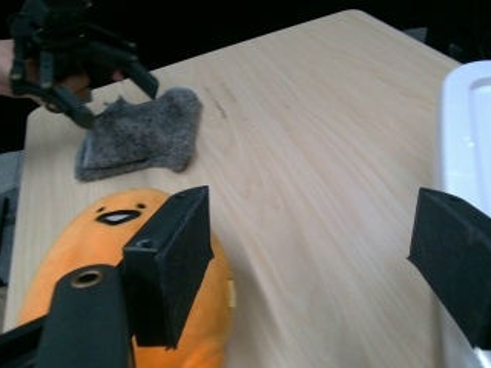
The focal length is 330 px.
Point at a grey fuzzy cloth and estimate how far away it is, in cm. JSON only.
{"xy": [140, 137], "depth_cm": 38.2}
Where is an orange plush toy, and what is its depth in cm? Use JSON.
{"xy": [111, 221], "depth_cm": 20.8}
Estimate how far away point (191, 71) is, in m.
0.546
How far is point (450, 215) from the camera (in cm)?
8.3
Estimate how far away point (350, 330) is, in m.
0.250
